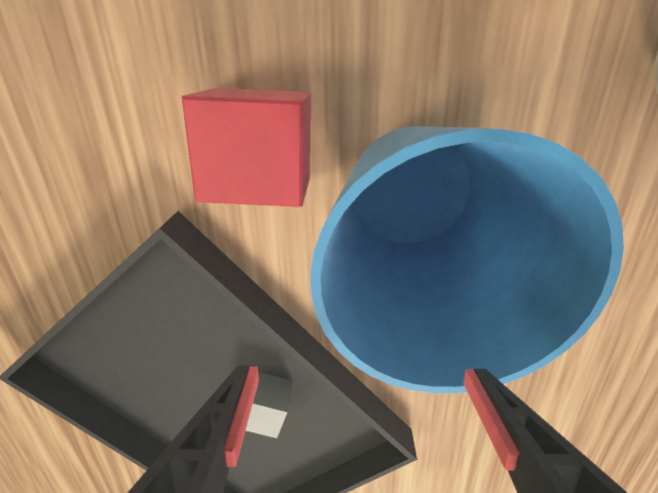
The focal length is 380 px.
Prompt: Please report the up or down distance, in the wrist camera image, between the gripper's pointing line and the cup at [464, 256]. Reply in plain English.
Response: The up/down offset of the cup at [464, 256] from the tool axis, in the tool frame, is 0.4 inches up.

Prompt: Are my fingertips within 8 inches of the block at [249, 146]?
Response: yes

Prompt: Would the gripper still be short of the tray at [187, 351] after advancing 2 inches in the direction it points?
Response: yes

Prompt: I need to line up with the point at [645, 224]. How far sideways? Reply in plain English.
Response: Relative to the jaws, the side-to-side position of the point at [645, 224] is 5.9 inches right.

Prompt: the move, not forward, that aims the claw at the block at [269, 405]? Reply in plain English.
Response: The alignment correction needed for the block at [269, 405] in the tool frame is 1.7 inches left and 3.5 inches down.

